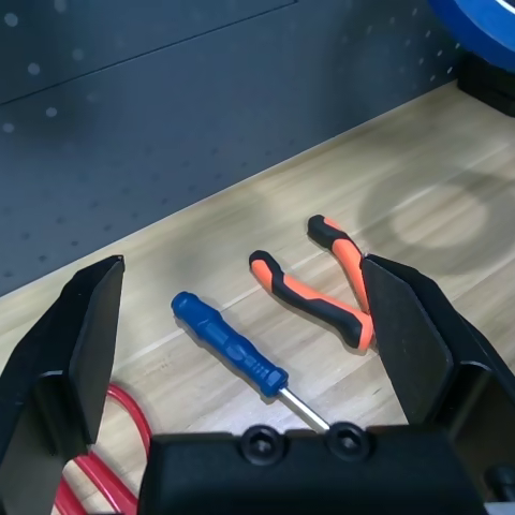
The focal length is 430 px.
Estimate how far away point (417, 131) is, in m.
0.40
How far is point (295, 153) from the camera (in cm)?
38.0
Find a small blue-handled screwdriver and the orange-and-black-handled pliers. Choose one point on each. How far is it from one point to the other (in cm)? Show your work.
Small blue-handled screwdriver: pixel (204, 319), depth ≈ 25.9 cm
Orange-and-black-handled pliers: pixel (347, 319), depth ≈ 25.7 cm
Offset across the image ≈ 8.7 cm
Depth offset = 25.9 − 25.7 = 0.2 cm
Distance = √(offset across the image² + depth offset²) = √(8.7² + 0.2²) = 8.7 cm
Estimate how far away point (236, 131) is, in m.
0.32
